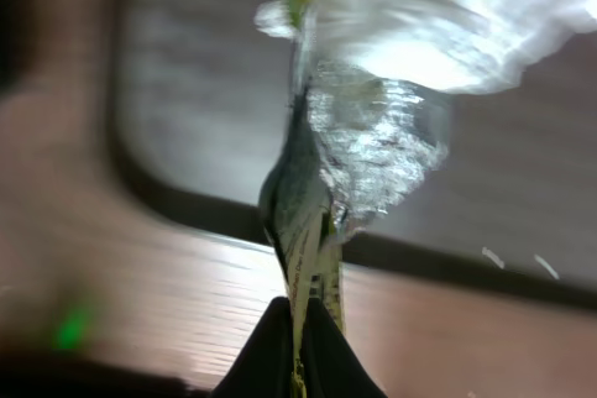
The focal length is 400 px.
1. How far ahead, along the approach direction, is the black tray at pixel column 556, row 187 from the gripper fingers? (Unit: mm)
106 mm more.
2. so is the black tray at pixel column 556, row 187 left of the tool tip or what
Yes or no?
No.
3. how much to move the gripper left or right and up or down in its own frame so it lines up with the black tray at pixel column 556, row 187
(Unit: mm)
Move the gripper 133 mm to the right and 20 mm down.
